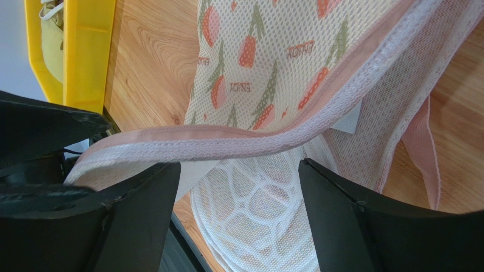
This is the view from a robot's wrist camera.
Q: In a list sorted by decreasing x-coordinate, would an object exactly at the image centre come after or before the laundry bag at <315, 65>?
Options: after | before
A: after
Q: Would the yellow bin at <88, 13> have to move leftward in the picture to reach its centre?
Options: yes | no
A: no
